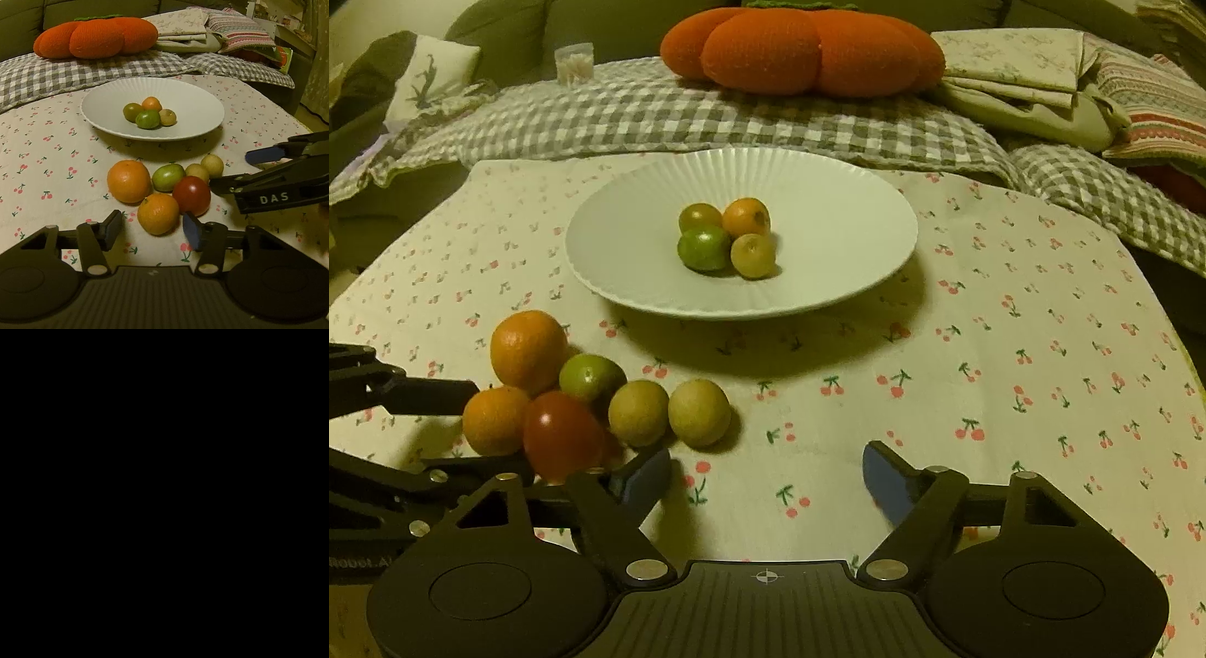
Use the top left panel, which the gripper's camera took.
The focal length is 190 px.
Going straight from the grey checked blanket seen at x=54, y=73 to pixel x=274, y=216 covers 48.1 centimeters.
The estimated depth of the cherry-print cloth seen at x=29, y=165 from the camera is 20.1 centimeters.
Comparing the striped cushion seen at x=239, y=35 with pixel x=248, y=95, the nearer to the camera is pixel x=248, y=95.
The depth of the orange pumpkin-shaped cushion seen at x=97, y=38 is 33.2 centimeters.
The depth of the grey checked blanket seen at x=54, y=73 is 33.7 centimeters.
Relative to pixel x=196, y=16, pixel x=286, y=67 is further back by 11.1 centimeters.
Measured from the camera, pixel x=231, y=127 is 30.5 centimeters away.
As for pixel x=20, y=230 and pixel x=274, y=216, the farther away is pixel x=274, y=216.
